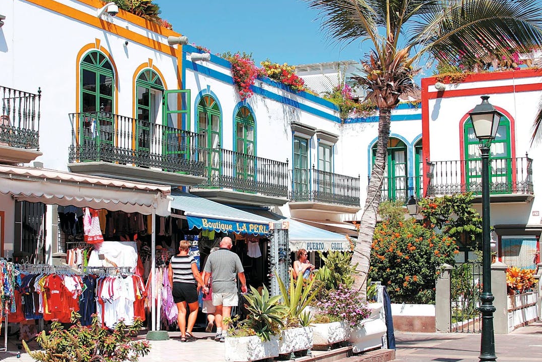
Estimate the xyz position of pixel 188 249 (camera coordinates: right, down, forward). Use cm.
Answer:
(-142, 117, 1290)

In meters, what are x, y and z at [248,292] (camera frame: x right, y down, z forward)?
(-0.55, 2.72, 18.51)

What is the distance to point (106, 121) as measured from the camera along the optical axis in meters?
16.7

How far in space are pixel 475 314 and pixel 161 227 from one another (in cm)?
790

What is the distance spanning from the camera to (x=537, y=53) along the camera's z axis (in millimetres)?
25830

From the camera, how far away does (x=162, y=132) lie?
60.1 ft

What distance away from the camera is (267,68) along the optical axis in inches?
963

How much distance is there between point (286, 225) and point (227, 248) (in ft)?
4.69

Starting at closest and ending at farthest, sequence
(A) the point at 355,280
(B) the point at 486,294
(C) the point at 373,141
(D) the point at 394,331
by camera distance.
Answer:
1. (B) the point at 486,294
2. (A) the point at 355,280
3. (D) the point at 394,331
4. (C) the point at 373,141

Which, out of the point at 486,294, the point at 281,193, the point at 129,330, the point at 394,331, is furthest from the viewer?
the point at 281,193

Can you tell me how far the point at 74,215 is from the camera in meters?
14.6

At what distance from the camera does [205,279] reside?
12.9 metres

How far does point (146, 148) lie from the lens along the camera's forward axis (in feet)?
58.4

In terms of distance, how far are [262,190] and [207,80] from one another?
3.50 m

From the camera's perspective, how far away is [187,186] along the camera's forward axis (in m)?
19.4

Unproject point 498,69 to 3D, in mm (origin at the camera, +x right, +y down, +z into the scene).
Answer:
(7950, -3878, 26407)

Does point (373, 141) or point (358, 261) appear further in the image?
point (373, 141)

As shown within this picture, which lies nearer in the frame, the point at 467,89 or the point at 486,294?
the point at 486,294

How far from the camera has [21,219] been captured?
14.6 m

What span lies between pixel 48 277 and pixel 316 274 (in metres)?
4.06

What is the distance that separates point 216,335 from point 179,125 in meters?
8.07

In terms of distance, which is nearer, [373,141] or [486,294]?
[486,294]

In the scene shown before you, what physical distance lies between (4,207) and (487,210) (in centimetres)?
873
